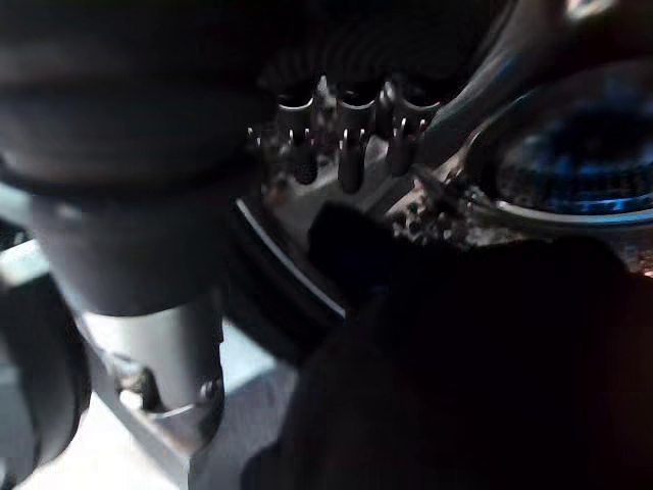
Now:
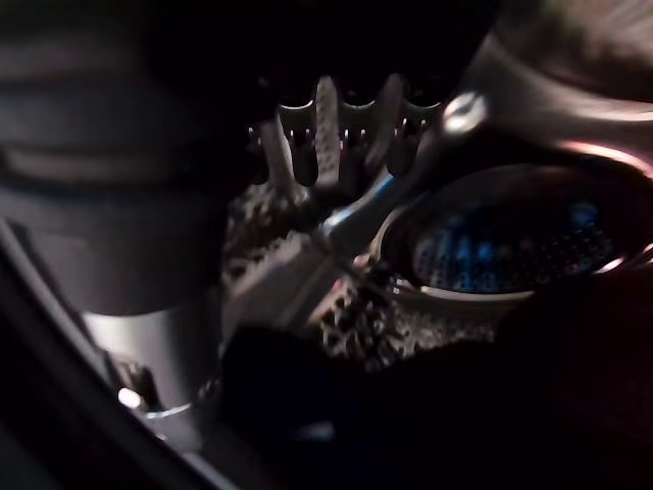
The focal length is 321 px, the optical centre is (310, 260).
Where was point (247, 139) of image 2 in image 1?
on the gripper
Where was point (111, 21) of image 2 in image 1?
on the gripper
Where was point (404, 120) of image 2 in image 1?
on the gripper
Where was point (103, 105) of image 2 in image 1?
on the gripper
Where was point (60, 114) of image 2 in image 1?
on the gripper
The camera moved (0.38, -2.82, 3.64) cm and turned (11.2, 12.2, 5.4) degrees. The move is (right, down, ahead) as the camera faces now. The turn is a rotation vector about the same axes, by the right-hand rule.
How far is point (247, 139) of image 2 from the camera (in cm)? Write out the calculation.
Match in image 1: it moves with the camera, so can't triangulate
Depth: about 6.0 cm
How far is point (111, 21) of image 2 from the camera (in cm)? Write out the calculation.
Match in image 1: it moves with the camera, so can't triangulate
Depth: about 3.8 cm
